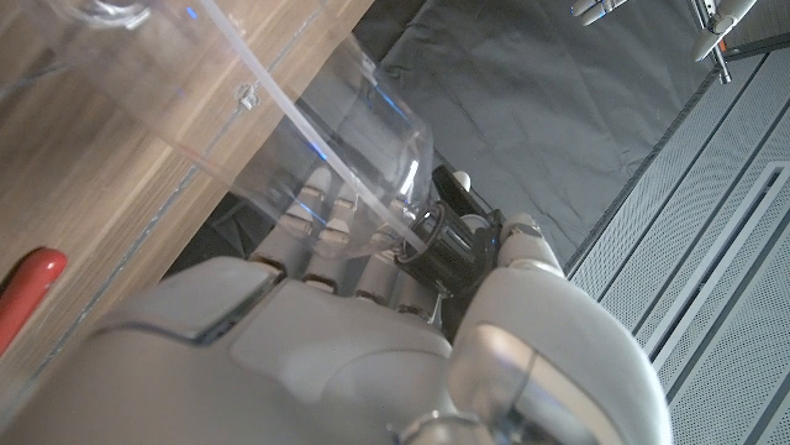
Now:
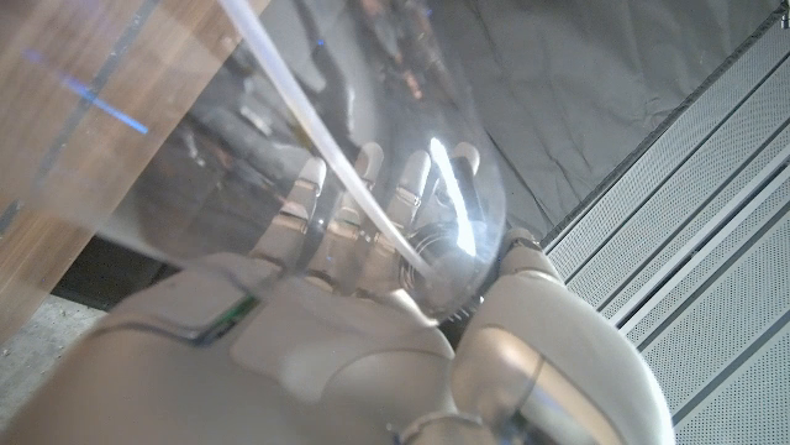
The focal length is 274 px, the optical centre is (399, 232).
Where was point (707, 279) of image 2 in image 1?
[722, 311]
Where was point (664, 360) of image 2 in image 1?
[701, 405]
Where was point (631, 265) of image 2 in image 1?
[642, 303]
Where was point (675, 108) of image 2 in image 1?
[646, 156]
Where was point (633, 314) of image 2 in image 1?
[656, 356]
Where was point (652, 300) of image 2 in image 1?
[672, 339]
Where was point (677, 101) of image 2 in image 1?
[646, 151]
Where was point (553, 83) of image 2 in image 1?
[532, 149]
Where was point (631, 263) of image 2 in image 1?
[641, 302]
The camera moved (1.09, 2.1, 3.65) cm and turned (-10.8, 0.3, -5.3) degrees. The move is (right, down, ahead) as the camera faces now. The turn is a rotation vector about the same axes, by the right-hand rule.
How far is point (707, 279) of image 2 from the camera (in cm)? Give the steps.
Same point in image 1: (722, 311)
Lens distortion: small
Without the rotation = (722, 311) rotated by (10.8, -0.3, 5.3) degrees = (699, 285)
Parallax in x = 699 - 707 = -8 px, too small to triangulate
Depth by eye ≈ 112.8 cm
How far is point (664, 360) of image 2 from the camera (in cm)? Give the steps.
Same point in image 1: (701, 405)
Lens distortion: small, but non-square pixels can throw off triangulation
Depth by eye ≈ 111.6 cm
